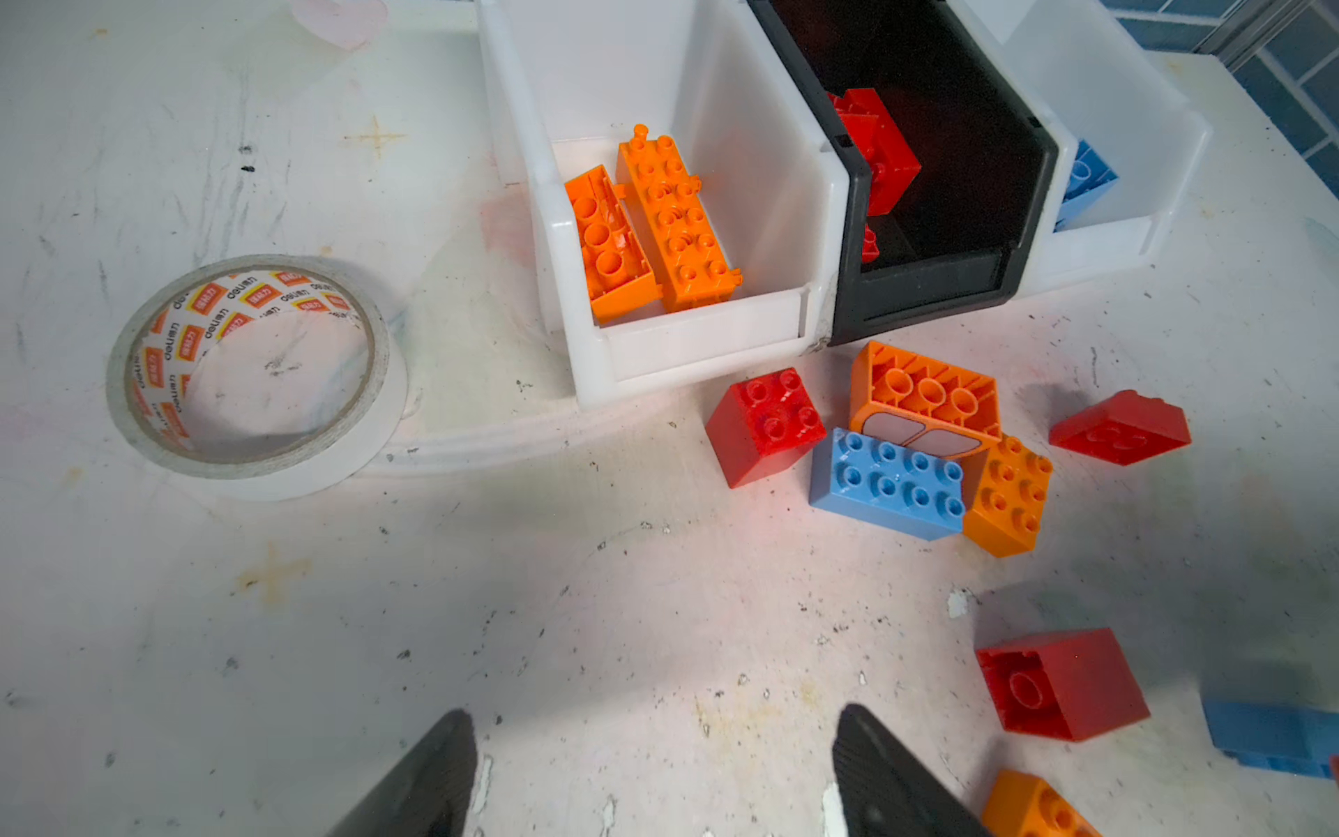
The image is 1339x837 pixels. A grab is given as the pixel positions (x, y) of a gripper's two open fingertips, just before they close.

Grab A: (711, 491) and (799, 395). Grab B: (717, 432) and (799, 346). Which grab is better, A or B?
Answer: A

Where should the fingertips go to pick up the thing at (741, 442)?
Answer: [[690, 415], [817, 457]]

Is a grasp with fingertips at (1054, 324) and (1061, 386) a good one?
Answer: No

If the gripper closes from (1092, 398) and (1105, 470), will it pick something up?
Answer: Yes

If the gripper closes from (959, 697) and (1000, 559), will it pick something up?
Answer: No

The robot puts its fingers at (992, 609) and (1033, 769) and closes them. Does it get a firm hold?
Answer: Yes

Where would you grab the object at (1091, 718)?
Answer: [[983, 597], [1079, 776]]

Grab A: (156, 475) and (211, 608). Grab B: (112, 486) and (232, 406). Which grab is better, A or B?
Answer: B

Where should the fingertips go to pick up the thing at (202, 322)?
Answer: [[141, 490], [224, 427]]

